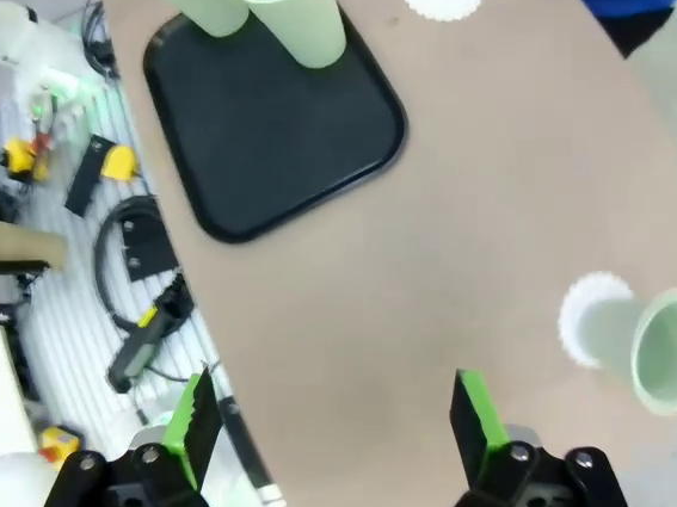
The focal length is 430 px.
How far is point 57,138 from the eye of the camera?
0.73 m

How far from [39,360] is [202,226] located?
21.66 inches

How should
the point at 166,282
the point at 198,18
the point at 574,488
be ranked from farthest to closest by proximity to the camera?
1. the point at 166,282
2. the point at 198,18
3. the point at 574,488

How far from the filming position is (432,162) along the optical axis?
44.4 centimetres

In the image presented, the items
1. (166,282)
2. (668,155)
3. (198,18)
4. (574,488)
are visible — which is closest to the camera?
(574,488)

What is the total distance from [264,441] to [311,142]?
34.4 centimetres

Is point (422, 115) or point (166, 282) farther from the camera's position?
point (166, 282)

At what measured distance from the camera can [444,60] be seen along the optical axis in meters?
0.45

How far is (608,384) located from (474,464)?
0.40 meters

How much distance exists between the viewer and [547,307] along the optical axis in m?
0.41

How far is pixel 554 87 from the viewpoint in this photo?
41.9 centimetres

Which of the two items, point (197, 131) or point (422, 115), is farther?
point (197, 131)

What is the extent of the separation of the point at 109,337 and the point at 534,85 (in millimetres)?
739

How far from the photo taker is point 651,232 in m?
0.39

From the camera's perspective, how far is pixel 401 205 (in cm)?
44.8

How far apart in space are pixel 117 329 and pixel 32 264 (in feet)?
0.61

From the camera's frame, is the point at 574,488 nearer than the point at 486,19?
Yes

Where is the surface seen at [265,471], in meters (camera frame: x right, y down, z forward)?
(-0.111, 0.335, 0.601)

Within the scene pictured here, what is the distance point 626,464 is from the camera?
0.38 metres

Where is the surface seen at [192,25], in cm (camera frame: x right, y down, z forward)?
(-19.7, -31.3, 51.3)

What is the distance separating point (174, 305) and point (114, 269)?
155 millimetres

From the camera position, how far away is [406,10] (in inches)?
18.08

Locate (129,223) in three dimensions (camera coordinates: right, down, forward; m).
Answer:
(-0.346, -0.051, 0.661)
